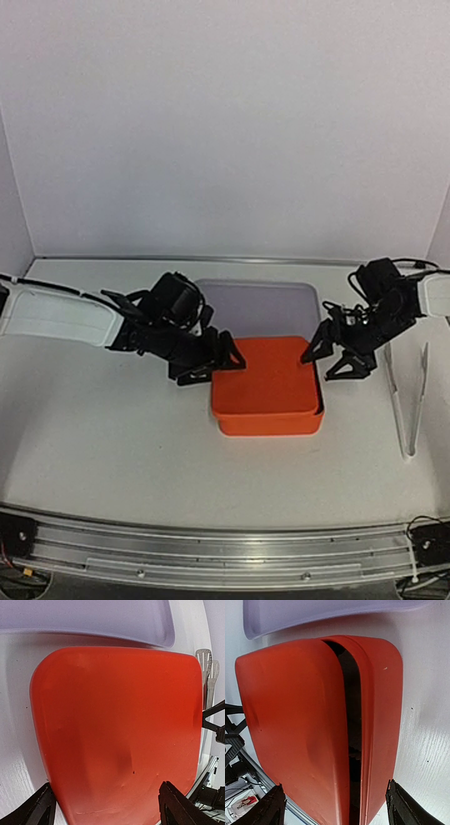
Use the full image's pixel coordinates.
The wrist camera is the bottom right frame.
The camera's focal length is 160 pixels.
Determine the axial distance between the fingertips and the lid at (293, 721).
3.9 cm.
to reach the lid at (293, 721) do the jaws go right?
Nope.
